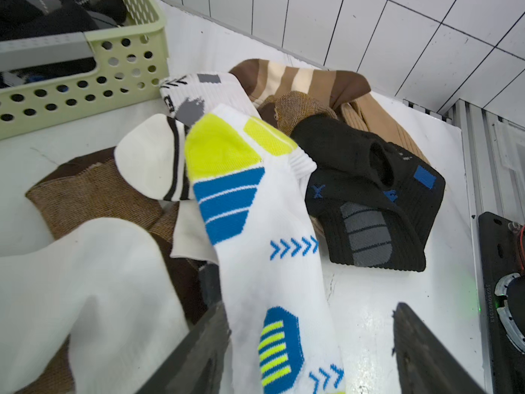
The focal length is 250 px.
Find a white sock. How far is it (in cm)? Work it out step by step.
Position in the image: (192, 93)
Edge pixels: (166, 103), (245, 92)
Apparent size = √((245 − 166)² + (103 − 92)²) = 80 px
Real size ≈ 7.2 cm
Distance = focal length × real size / apparent size = 250 × 7.2 / 80 = 22.5 cm
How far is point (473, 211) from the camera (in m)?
0.299
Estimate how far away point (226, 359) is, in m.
0.152
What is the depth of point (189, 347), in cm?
7.1
